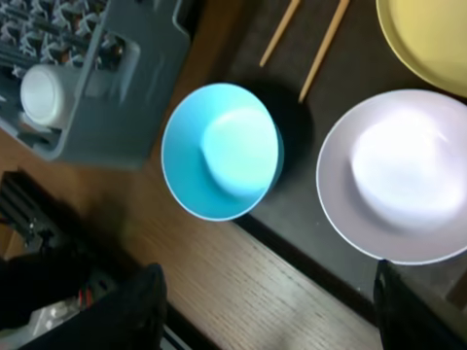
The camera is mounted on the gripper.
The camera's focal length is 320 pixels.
Input: The gripper needs to line up with the white bowl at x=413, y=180; what side-to-side move does that take? [centimeters]
Output: My estimate is 11.8 cm to the right.
Input: What's the distance from my viewpoint to the white bowl? [centimeters]
Output: 25.1 cm or so.
